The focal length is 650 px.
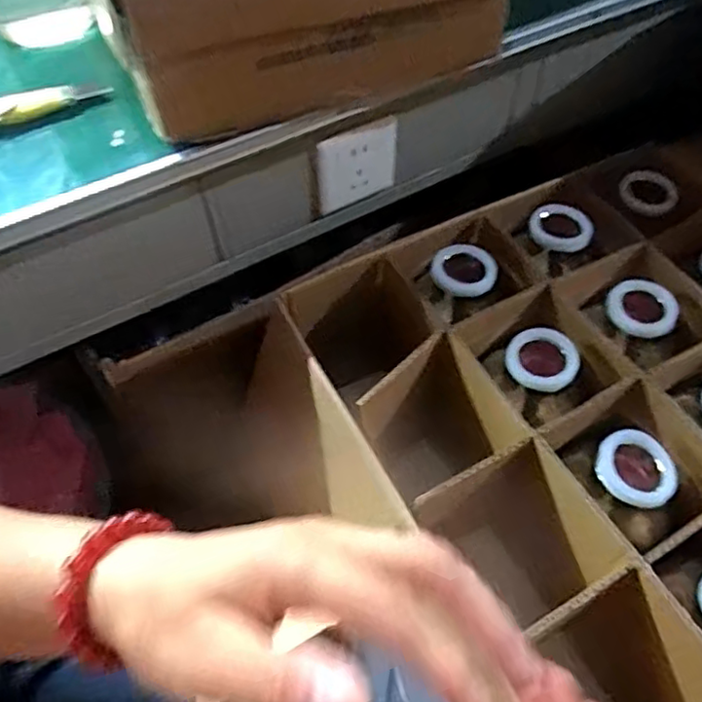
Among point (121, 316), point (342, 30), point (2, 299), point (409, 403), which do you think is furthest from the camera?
point (409, 403)

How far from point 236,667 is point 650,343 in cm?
49.5

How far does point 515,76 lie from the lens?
2.075ft

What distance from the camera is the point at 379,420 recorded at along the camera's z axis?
523 mm

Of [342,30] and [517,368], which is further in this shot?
[517,368]

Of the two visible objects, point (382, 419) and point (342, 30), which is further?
point (382, 419)

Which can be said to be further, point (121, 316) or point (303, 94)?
point (121, 316)

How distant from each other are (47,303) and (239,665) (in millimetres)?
426

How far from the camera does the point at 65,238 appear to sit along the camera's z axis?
1.642 ft

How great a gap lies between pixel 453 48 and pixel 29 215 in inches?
13.25

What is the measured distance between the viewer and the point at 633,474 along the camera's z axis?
49.0 cm

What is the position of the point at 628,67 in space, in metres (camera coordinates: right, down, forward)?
(0.303, -0.310, 0.701)

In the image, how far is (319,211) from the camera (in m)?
0.62

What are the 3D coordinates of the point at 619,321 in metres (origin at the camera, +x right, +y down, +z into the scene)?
(0.230, -0.026, 0.554)

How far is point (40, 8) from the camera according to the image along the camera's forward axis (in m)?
0.59

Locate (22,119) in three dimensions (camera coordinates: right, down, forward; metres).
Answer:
(-0.247, -0.175, 0.492)

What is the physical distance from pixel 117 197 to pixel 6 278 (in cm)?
11.4

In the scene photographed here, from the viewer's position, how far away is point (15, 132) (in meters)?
0.49

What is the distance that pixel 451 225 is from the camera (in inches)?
24.10

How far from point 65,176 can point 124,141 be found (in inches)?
2.06

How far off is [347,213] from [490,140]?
17.7cm

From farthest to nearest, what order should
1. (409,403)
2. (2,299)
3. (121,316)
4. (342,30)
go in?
(409,403)
(121,316)
(2,299)
(342,30)

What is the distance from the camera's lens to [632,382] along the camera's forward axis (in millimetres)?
518
